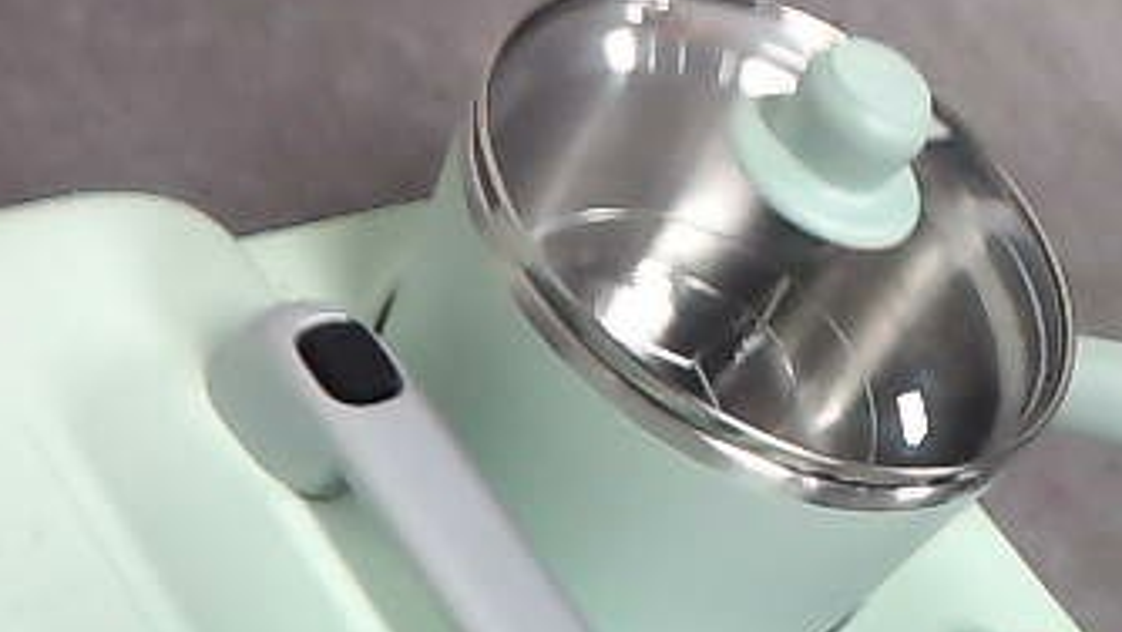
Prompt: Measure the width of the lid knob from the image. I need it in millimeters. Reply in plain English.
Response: The span of the lid knob from edge to edge is 41 mm.

